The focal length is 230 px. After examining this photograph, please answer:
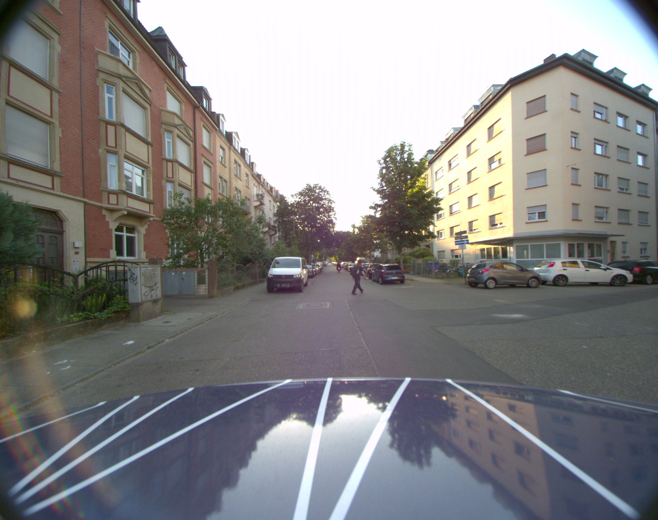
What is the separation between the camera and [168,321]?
22.4 feet

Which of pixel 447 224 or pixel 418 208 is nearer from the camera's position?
pixel 418 208

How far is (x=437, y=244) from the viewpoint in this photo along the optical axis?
33.6m

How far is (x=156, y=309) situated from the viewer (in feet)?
21.8

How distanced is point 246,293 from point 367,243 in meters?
21.5

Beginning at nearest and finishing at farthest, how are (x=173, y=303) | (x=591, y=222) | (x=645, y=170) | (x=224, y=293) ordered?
(x=173, y=303)
(x=224, y=293)
(x=591, y=222)
(x=645, y=170)

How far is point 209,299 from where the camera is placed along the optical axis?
409 inches

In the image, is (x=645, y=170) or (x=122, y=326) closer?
(x=122, y=326)

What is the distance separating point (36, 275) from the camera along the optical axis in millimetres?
4233

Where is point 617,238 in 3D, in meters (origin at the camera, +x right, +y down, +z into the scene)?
(25.18, -2.08, 20.27)

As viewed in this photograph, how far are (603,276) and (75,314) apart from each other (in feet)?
71.2

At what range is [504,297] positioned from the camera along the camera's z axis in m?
10.1

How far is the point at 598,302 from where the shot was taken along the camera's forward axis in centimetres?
852

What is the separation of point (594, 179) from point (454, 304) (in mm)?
21617

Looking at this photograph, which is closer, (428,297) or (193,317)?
(193,317)

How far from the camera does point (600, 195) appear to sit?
1931cm

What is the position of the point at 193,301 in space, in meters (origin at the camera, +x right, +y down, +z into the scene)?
(-6.09, 1.71, 10.31)

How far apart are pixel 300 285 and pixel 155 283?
655 centimetres

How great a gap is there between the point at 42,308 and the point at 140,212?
1053cm

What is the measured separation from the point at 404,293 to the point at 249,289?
938 cm

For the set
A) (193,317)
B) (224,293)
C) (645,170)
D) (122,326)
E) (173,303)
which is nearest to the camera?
(122,326)

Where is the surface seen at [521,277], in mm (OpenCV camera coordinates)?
(9989, 799, 12100)

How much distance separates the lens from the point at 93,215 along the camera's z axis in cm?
1118
